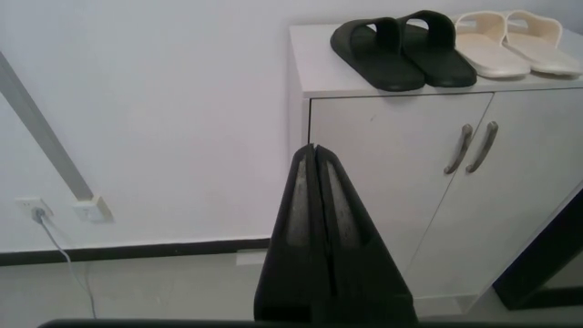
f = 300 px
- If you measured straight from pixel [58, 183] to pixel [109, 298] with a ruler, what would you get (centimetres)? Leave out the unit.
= 43.3
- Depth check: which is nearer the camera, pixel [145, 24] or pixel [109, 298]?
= pixel [145, 24]
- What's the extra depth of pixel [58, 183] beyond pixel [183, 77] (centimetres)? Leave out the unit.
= 16.7
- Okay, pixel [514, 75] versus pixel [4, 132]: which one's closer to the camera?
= pixel [514, 75]
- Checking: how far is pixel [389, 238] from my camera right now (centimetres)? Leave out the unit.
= 63.7
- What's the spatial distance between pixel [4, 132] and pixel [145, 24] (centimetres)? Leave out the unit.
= 47.8
